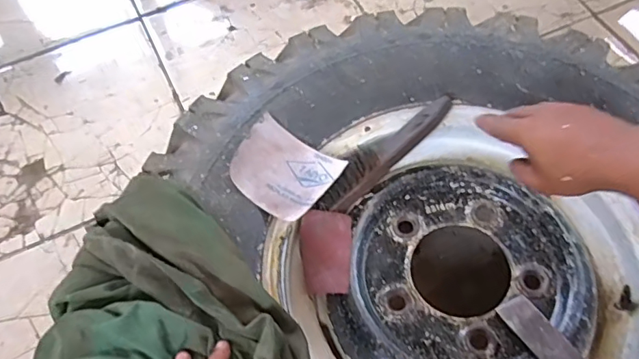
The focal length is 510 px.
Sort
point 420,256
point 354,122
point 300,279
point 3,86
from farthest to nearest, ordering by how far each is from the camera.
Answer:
point 3,86 > point 420,256 > point 354,122 > point 300,279

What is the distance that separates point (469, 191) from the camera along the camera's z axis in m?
0.62

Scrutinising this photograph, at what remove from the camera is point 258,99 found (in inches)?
25.28

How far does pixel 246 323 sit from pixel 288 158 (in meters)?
0.21

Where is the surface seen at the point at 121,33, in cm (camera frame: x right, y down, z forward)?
(-37.5, -27.3, 101.7)

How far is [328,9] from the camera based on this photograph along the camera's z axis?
1046 millimetres

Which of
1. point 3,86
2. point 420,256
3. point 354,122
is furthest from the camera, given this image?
point 3,86

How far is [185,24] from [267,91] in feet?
1.53

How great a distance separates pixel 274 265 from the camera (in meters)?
0.56

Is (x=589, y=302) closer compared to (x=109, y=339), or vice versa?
(x=109, y=339)

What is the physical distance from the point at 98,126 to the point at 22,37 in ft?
0.92

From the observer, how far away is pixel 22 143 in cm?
90.2

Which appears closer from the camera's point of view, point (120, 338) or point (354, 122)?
point (120, 338)

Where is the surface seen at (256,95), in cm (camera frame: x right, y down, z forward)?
(-7.7, -10.2, 65.0)

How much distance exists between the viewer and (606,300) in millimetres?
563

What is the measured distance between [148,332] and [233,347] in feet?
0.26

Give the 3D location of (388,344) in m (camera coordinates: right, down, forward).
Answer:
(0.073, 0.172, 0.511)

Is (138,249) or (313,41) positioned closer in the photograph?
(138,249)

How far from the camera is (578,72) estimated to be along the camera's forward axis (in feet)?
2.10

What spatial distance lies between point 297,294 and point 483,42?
409 mm

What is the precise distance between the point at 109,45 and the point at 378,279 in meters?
0.73

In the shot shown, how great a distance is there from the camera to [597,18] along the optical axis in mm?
1018

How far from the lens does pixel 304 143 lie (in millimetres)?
627
